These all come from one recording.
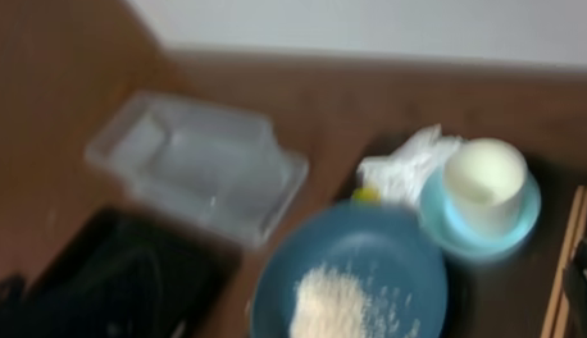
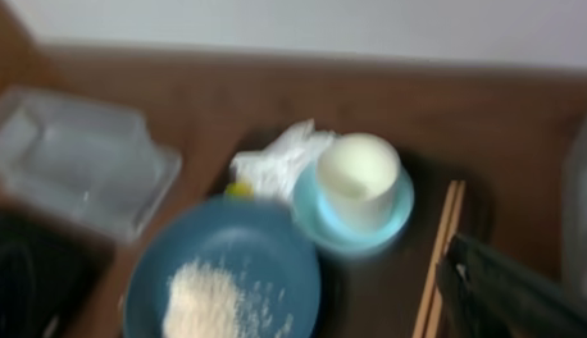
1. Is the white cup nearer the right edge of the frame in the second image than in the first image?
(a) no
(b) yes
(a)
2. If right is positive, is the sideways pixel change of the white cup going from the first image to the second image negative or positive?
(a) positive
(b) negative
(b)
